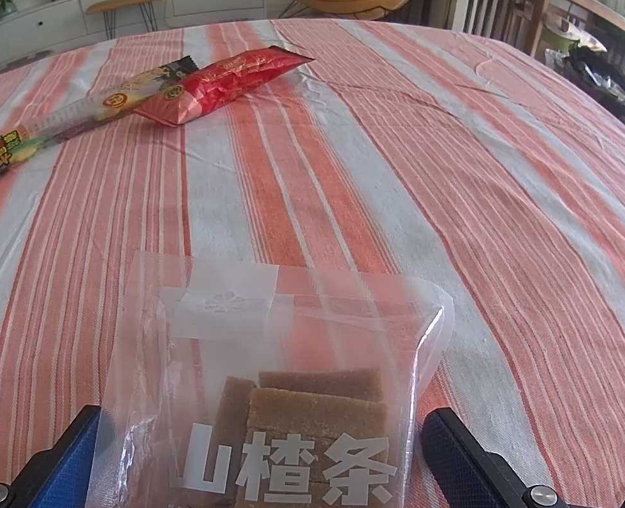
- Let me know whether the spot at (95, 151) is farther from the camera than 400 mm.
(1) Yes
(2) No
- 2
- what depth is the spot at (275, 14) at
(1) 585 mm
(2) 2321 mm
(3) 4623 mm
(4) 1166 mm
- 2
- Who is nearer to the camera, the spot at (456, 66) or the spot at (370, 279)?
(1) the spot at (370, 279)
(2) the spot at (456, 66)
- 1
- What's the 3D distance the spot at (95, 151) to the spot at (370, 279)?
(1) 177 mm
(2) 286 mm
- 1
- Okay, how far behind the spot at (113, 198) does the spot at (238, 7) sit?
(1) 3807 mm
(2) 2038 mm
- 2
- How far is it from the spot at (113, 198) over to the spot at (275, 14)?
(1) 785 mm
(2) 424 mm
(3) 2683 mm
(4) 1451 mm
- 3
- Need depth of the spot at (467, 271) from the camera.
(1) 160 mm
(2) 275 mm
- 1
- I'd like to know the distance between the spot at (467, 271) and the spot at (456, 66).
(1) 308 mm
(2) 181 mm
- 1
